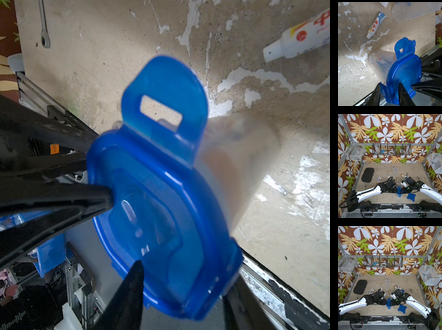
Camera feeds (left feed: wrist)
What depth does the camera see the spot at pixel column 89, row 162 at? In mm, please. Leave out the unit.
97
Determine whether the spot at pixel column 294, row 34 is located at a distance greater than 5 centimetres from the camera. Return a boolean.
True
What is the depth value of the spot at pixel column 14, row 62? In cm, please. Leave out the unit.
55.4
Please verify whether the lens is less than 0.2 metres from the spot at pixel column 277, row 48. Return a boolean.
True
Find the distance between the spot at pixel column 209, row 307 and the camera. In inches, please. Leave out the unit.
2.8
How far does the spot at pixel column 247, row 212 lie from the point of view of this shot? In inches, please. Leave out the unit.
8.1
